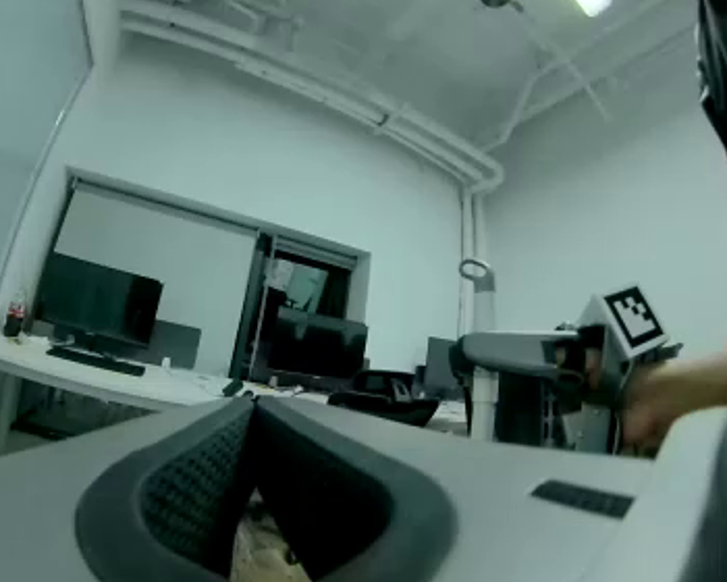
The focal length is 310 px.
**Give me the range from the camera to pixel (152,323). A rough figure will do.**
That's 130 centimetres.

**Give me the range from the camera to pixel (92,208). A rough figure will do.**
That's 134 centimetres.

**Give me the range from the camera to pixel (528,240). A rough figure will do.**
That's 281 centimetres.

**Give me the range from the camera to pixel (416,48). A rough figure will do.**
That's 226 centimetres.

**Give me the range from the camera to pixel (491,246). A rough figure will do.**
That's 314 centimetres.

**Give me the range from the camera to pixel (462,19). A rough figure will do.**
That's 201 centimetres.

